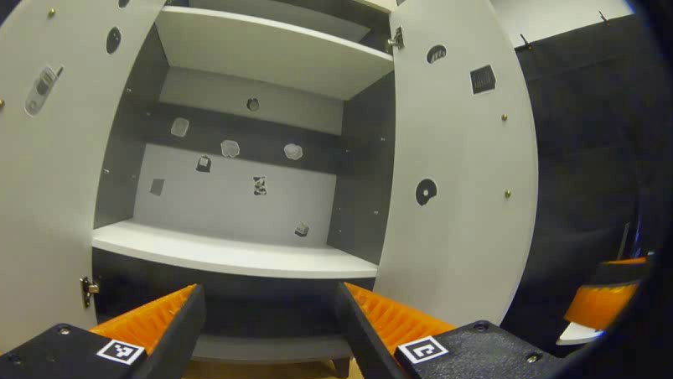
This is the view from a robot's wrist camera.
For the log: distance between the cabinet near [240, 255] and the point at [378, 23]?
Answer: 64.7 cm.
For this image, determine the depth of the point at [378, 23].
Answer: 52.7 cm.
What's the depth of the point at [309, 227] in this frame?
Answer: 69.8 cm.
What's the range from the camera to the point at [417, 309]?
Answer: 34.5 cm.
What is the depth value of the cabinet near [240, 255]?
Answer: 43.3 cm.
